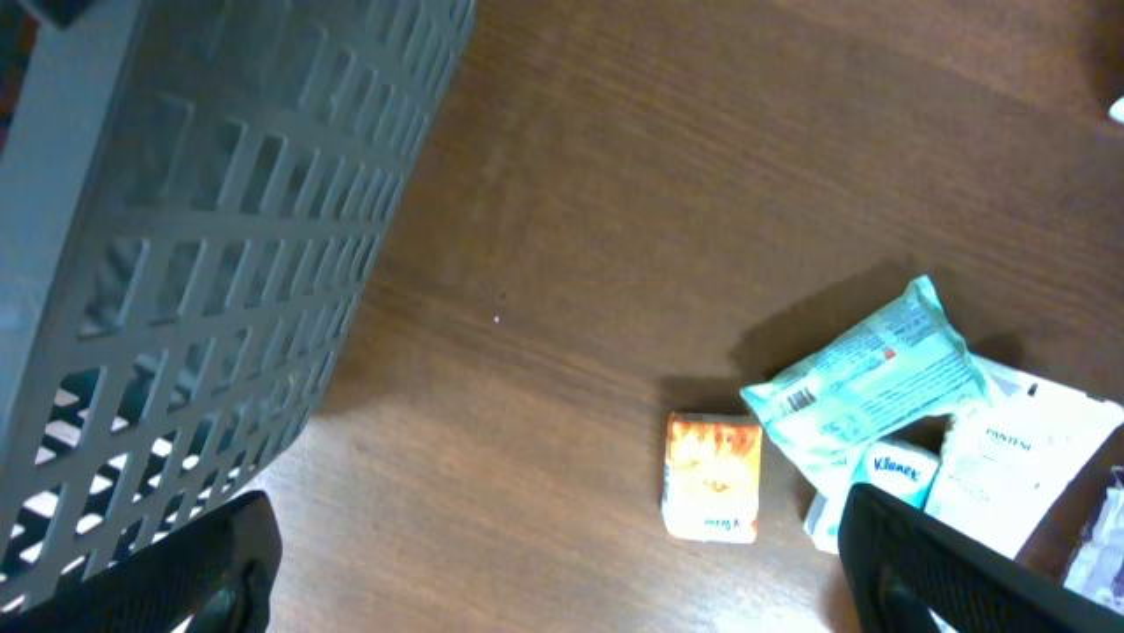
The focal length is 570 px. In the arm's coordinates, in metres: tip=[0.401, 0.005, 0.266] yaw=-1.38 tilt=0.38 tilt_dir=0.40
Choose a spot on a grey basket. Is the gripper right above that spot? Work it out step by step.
Grey basket: at (223, 120)
Going straight down, the gripper lands at: (600, 335)
Offset right in the image ≈ -0.102 m
Offset up in the image ≈ 0.084 m
Image right, in the arm's axes = (cos(yaw), sin(yaw)) = (cos(-1.38), sin(-1.38)) = (0.190, -0.982)
Image up, in the arm's axes = (-sin(yaw), cos(yaw)) = (0.982, 0.190)
Move = offset right · image right + offset up · image up = -0.102 · (0.190, -0.982) + 0.084 · (0.982, 0.190) = (0.063, 0.116) m
Target = tip + move = (0.401, 0.005) + (0.063, 0.116) = (0.464, 0.121) m
Distance to move = √(0.063² + 0.116²) = 0.132 m
Lined up (within 0.02 m)? 0.132 ≥ 0.02, so no
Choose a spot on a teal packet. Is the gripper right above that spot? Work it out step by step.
Teal packet: at (896, 371)
Going straight down, the gripper lands at: (600, 335)
Offset right in the image ≈ 0.167 m
Offset up in the image ≈ -0.013 m
Image right, in the arm's axes = (cos(yaw), sin(yaw)) = (cos(-1.38), sin(-1.38)) = (0.190, -0.982)
Image up, in the arm's axes = (-sin(yaw), cos(yaw)) = (0.982, 0.190)
Move = offset right · image right + offset up · image up = 0.167 · (0.190, -0.982) + (-0.013) · (0.982, 0.190) = (0.019, -0.166) m
Target = tip + move = (0.401, 0.005) + (0.019, -0.166) = (0.420, -0.161) m
Distance to move = √(0.019² + (-0.166)²) = 0.167 m
Lined up (within 0.02 m)? 0.167 ≥ 0.02, so no
